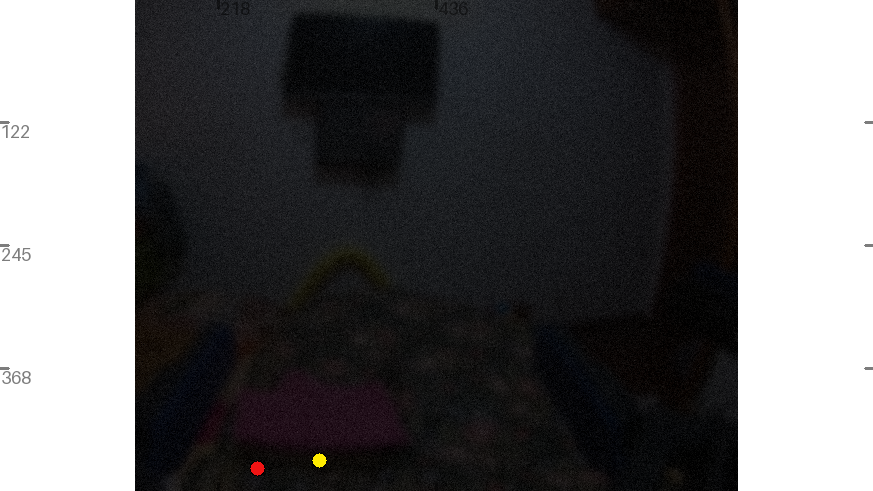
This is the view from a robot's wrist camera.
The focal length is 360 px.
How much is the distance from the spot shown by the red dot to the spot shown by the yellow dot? Around 0.095 metres.
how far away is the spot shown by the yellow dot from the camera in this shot The spot shown by the yellow dot sits about 0.444 metres away.
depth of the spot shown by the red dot Its depth is about 0.396 metres.
